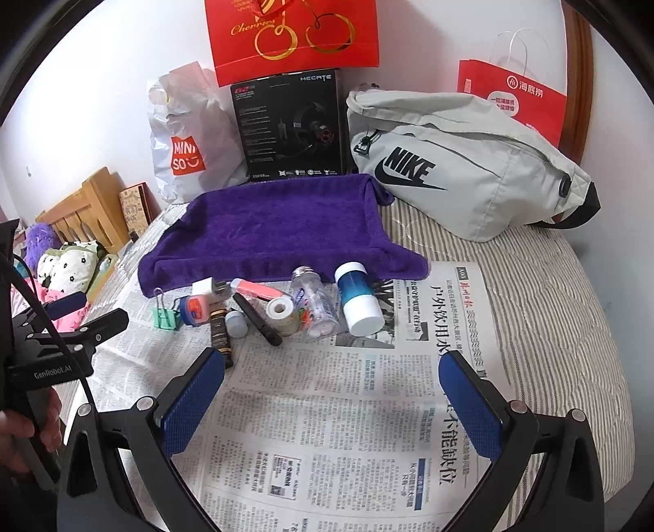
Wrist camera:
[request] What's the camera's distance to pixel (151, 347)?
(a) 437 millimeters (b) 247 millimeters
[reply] b
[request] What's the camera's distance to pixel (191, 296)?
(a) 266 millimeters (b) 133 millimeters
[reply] a
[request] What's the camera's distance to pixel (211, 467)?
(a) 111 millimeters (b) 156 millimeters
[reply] b
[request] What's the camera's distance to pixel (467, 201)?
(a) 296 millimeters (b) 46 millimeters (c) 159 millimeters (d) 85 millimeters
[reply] a
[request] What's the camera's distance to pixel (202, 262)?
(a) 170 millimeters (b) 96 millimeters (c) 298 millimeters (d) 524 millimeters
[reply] c
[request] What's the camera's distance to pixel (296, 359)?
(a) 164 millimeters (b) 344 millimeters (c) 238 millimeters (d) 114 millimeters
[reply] c
